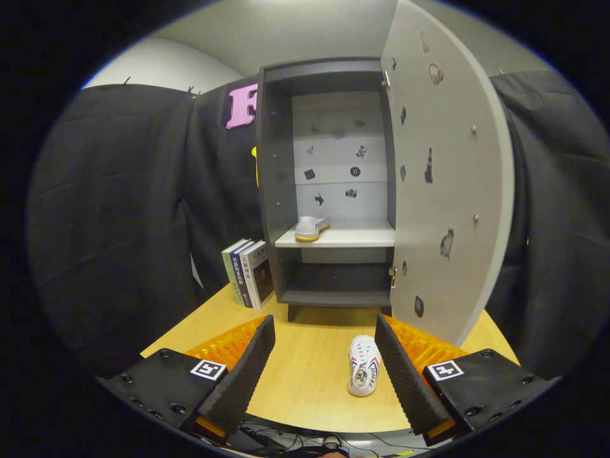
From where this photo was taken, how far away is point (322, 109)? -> 24.9cm
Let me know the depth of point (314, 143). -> 26.8cm
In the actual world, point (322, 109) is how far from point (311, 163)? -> 9.4cm
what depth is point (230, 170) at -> 37.8cm
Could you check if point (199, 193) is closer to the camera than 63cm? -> yep
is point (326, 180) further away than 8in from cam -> yep
